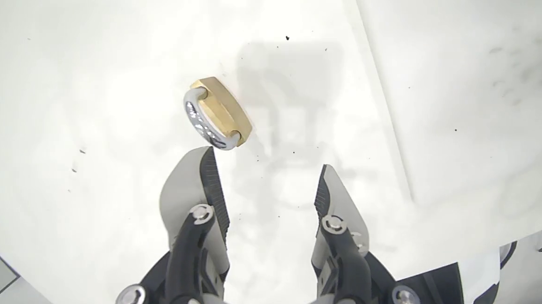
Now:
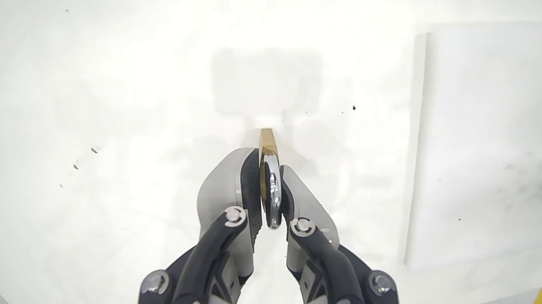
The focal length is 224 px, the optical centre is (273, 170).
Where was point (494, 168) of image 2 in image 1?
[476, 57]
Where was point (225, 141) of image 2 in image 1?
[181, 111]
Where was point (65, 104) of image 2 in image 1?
[52, 118]
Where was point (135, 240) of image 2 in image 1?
[142, 228]
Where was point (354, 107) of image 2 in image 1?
[287, 37]
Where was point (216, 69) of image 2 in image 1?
[150, 44]
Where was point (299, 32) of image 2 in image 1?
out of view
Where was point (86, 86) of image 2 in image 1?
[61, 96]
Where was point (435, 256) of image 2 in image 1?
[445, 183]
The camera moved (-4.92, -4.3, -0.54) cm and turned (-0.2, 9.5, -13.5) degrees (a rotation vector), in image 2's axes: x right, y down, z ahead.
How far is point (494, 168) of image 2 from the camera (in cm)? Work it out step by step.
Same point in image 1: (476, 57)
Lens distortion: too large to triangulate
Depth ≈ 16.3 cm
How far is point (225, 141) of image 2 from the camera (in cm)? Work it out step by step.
Same point in image 1: (181, 111)
Lens distortion: small
Corrected for the turn = (181, 111) rotated by (0.2, -9.5, 13.5) degrees = (153, 79)
Parallax in x = 153 - 225 = -72 px
Pixels from centre = 153 - 273 = -120 px
Depth = (focal length · move right - pixels from centre · move ahead) / parallax = (224 · (-4.92) - (-120) · (-0.54)) / (-72) = (-1102.08 - 64.8) / (-72) = -1166.88 / (-72) = 16.2 cm
